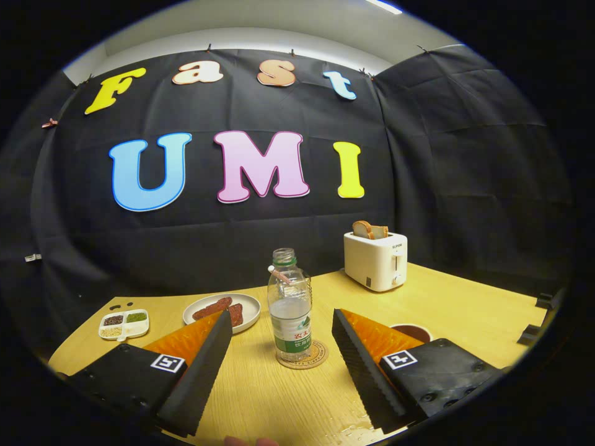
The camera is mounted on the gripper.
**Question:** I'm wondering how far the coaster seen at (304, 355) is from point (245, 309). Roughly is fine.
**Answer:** 253 mm

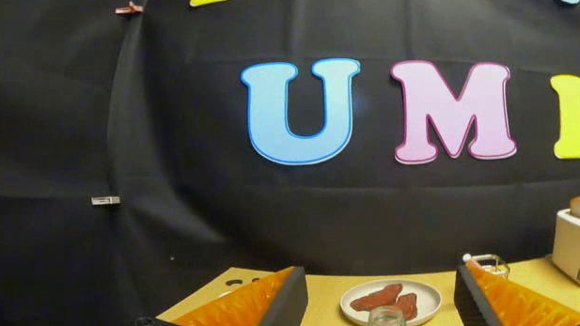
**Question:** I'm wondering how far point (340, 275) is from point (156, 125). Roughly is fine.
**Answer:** 721 mm

